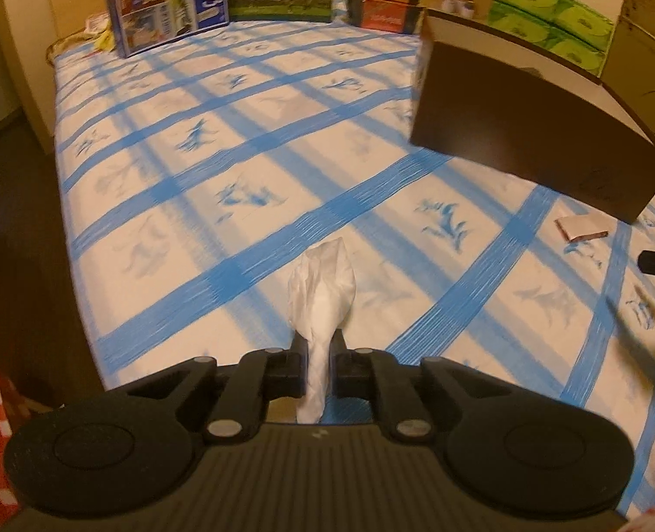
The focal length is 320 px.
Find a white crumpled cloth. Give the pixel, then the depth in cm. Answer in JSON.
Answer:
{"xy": [323, 285], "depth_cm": 15.5}

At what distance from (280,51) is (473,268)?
48.7cm

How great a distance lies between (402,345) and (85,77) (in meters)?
0.751

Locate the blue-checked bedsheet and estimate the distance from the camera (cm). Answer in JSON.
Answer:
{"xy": [242, 164], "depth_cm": 27.8}

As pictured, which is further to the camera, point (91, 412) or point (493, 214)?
point (493, 214)

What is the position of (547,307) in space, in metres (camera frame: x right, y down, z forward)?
(0.176, 0.034, 0.213)

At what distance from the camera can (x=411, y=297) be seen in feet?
0.696

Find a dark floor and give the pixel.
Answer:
(17, 264)

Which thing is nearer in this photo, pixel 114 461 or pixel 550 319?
pixel 114 461

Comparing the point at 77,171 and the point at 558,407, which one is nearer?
the point at 558,407

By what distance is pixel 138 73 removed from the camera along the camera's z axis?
42.6 centimetres

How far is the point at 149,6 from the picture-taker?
43.8 cm

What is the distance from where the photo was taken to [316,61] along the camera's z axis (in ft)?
1.448

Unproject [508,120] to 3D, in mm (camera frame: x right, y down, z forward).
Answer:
(179, -141, 257)

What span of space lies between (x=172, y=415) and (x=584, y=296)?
308 millimetres

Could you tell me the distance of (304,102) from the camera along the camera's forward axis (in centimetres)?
35.3

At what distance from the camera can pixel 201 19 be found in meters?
0.552

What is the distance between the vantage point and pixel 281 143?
0.300 meters

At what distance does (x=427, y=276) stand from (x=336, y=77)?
0.337m

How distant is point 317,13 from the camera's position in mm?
610
